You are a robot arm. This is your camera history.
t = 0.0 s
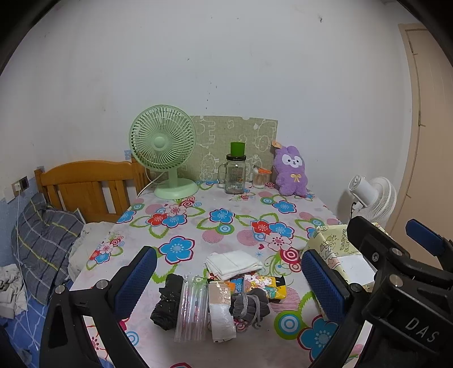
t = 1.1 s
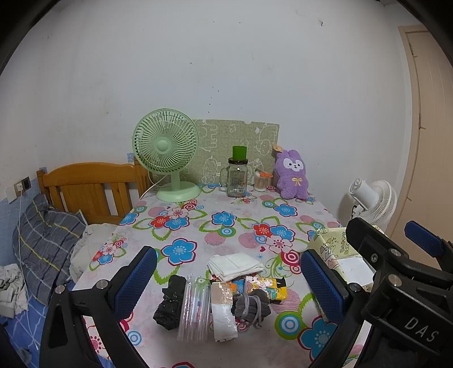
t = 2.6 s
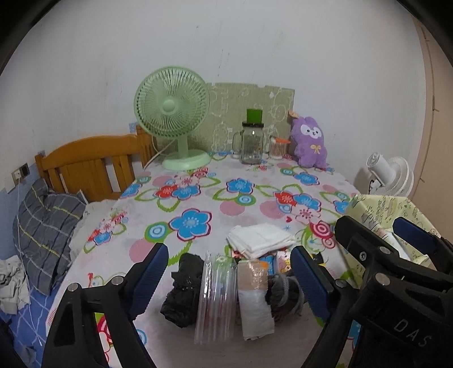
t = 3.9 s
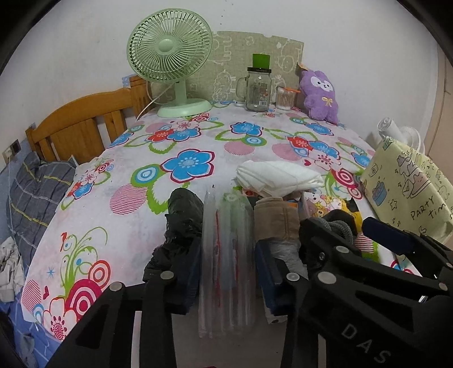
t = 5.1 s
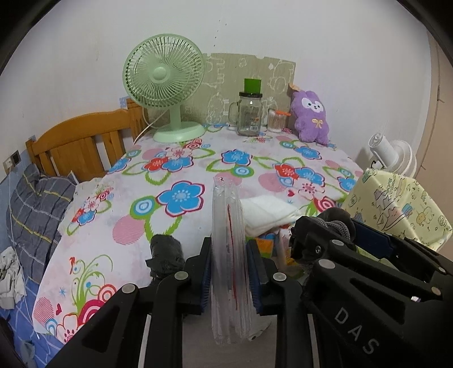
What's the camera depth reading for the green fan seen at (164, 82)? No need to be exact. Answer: approx. 33 cm
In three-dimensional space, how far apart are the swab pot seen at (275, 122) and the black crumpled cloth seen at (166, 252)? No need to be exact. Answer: approx. 55 cm
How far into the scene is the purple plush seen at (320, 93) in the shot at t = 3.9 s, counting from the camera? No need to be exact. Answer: approx. 44 cm
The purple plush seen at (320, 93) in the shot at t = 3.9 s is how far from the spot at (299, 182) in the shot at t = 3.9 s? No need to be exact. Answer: approx. 47 cm
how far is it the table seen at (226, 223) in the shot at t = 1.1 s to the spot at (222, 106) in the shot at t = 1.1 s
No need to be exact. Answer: approx. 47 cm
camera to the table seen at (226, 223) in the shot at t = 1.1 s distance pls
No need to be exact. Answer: approx. 49 cm
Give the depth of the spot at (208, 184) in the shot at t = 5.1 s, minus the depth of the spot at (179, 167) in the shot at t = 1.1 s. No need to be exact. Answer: -23 cm
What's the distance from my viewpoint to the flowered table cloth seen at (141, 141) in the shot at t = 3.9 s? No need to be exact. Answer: approx. 33 cm
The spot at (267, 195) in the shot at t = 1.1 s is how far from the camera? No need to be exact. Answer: approx. 68 cm
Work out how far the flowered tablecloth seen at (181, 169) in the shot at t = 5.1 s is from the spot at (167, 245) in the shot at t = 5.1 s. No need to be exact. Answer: approx. 21 cm
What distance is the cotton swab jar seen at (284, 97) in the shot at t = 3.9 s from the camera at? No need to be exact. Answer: approx. 49 cm
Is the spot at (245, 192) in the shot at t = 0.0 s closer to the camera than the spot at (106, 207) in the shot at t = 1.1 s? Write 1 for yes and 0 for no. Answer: 1
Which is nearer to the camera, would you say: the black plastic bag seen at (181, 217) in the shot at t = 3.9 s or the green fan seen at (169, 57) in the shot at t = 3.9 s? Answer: the black plastic bag
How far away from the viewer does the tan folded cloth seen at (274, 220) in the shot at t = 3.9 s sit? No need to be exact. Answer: approx. 12 cm
